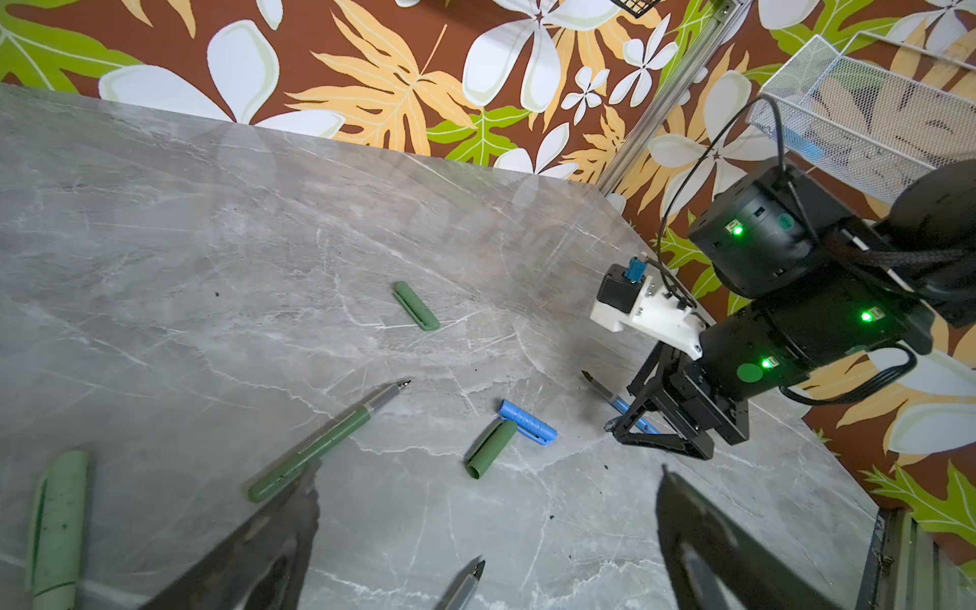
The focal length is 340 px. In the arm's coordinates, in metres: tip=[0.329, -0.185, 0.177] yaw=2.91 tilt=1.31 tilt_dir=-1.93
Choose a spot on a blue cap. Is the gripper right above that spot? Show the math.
Blue cap: at (534, 426)
Going straight down, the gripper lands at: (365, 602)
Error right in the picture ≈ 0.118 m
Error up in the picture ≈ 0.118 m
Picture right, in the arm's axes = (cos(yaw), sin(yaw)) = (cos(2.91), sin(2.91)) = (-0.973, 0.230)
Picture up, in the arm's axes = (-sin(yaw), cos(yaw)) = (-0.230, -0.973)
Move = error right × picture right + error up × picture up = 0.118 × (-0.973, 0.230) + 0.118 × (-0.230, -0.973) = (-0.142, -0.088) m
Goal = tip + move = (0.329, -0.185) + (-0.142, -0.088) = (0.187, -0.273) m
Distance to move = √((-0.142)² + (-0.088)²) = 0.167 m
Lined up (within 0.02 m)? 0.167 ≥ 0.02, so no
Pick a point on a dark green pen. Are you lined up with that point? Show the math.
Dark green pen: at (333, 435)
Going straight down, the gripper lands at: (365, 602)
Error right in the picture ≈ -0.044 m
Error up in the picture ≈ 0.080 m
Picture right, in the arm's axes = (cos(yaw), sin(yaw)) = (cos(2.91), sin(2.91)) = (-0.973, 0.230)
Picture up, in the arm's axes = (-sin(yaw), cos(yaw)) = (-0.230, -0.973)
Move = error right × picture right + error up × picture up = -0.044 × (-0.973, 0.230) + 0.080 × (-0.230, -0.973) = (0.024, -0.088) m
Goal = tip + move = (0.329, -0.185) + (0.024, -0.088) = (0.353, -0.273) m
Distance to move = √(0.024² + (-0.088)²) = 0.091 m
Lined up (within 0.02 m)? 0.091 ≥ 0.02, so no
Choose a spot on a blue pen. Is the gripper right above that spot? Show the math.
Blue pen: at (601, 388)
Going straight down, the gripper lands at: (365, 602)
Error right in the picture ≈ 0.218 m
Error up in the picture ≈ 0.184 m
Picture right, in the arm's axes = (cos(yaw), sin(yaw)) = (cos(2.91), sin(2.91)) = (-0.973, 0.230)
Picture up, in the arm's axes = (-sin(yaw), cos(yaw)) = (-0.230, -0.973)
Move = error right × picture right + error up × picture up = 0.218 × (-0.973, 0.230) + 0.184 × (-0.230, -0.973) = (-0.254, -0.129) m
Goal = tip + move = (0.329, -0.185) + (-0.254, -0.129) = (0.075, -0.314) m
Distance to move = √((-0.254)² + (-0.129)²) = 0.285 m
Lined up (within 0.02 m)? 0.285 ≥ 0.02, so no
